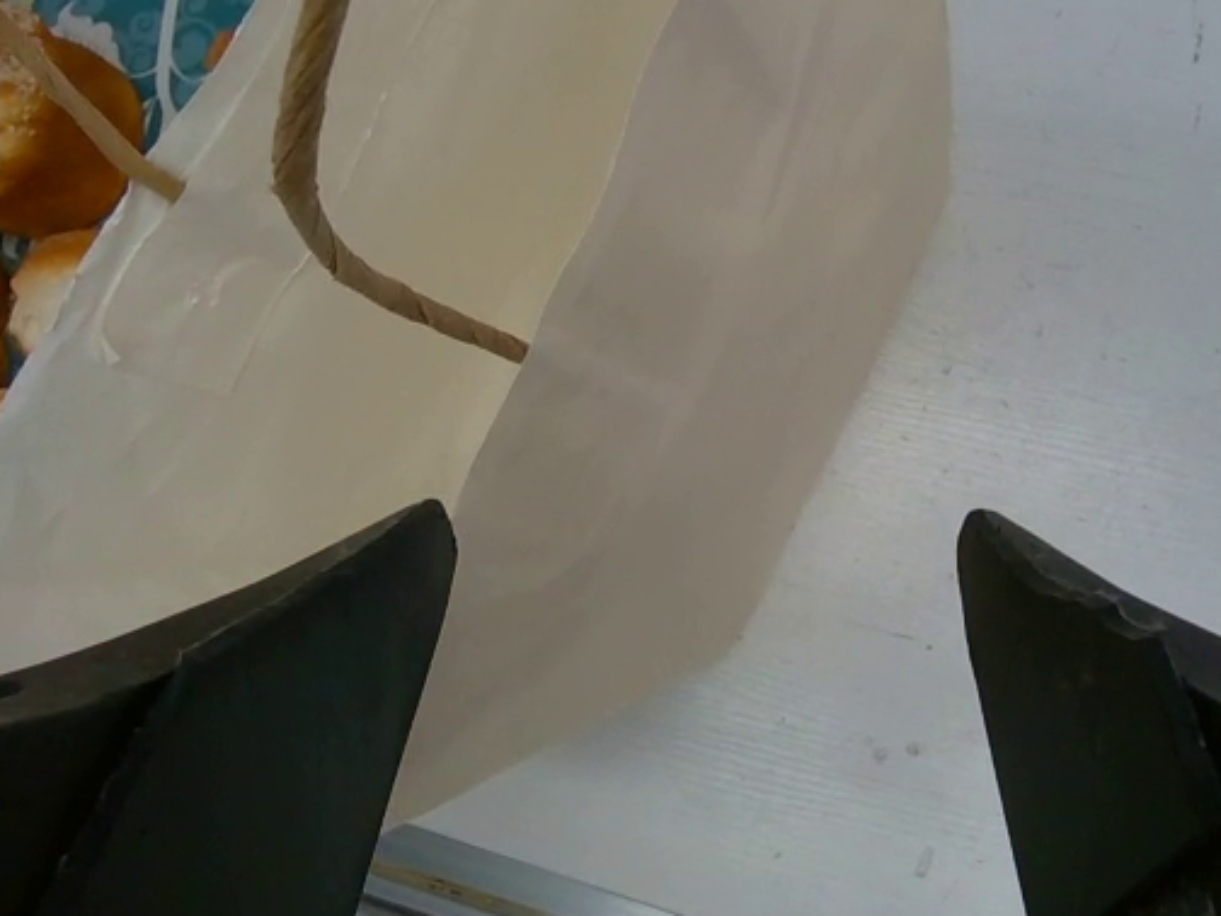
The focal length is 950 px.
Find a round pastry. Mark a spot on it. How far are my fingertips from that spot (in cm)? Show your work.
Where the fingertips would meet: pixel (701, 529), depth: about 14.9 cm
Round pastry: pixel (44, 282), depth: about 44.9 cm
Forward = object depth - fingertip depth = 44.9 - 14.9 = 30.0 cm
Right of the fingertips: about -32.8 cm
Down from the fingertips: about -8.4 cm
Distance = sqrt(forward^2 + right^2 + down^2) = sqrt(30.0^2 + (-32.8)^2 + (-8.4)^2) = 45.2 cm
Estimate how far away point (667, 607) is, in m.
0.311
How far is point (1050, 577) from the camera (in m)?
0.113
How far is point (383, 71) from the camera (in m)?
0.228
